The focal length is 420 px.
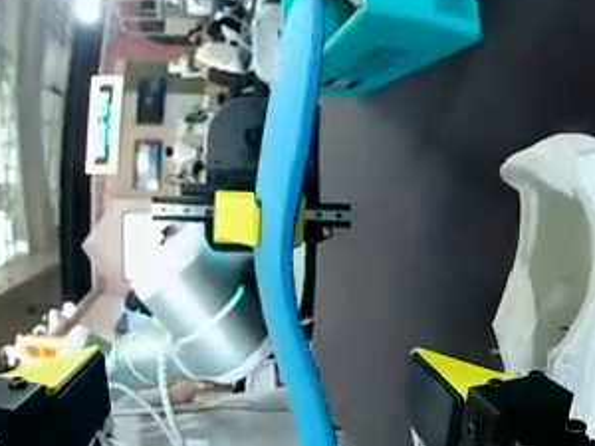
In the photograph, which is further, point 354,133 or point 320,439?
point 354,133

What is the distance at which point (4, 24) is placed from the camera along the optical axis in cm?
476.7

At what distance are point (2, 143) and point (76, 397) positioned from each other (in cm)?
713.8

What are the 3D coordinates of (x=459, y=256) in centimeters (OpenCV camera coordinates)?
(18.6, 4.0, 45.4)

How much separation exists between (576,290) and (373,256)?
0.437 m

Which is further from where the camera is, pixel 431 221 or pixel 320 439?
pixel 431 221

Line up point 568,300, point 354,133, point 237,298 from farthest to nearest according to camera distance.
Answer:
point 354,133 > point 237,298 > point 568,300

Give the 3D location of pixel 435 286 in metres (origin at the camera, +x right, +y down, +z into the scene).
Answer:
(0.174, 0.080, 0.501)

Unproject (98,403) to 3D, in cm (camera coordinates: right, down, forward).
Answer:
(-5.5, 5.2, 10.1)

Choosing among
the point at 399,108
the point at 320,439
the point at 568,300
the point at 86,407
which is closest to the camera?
the point at 86,407

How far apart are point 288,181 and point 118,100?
712.0 centimetres

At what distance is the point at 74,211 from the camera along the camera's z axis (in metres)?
6.708

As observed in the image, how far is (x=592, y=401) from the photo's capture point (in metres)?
0.187

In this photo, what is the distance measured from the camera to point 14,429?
5.9cm

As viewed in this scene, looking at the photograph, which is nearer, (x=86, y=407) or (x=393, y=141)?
(x=86, y=407)

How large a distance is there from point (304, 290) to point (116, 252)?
600.4 cm

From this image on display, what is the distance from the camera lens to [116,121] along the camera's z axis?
6.390m

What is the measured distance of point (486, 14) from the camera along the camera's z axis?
1.223 feet

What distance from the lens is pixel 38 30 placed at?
5384mm

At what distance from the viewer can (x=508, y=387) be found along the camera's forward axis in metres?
0.077

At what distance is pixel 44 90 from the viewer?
5.930 m

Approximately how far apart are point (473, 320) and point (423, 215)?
162mm

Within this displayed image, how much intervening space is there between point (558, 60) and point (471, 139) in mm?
148
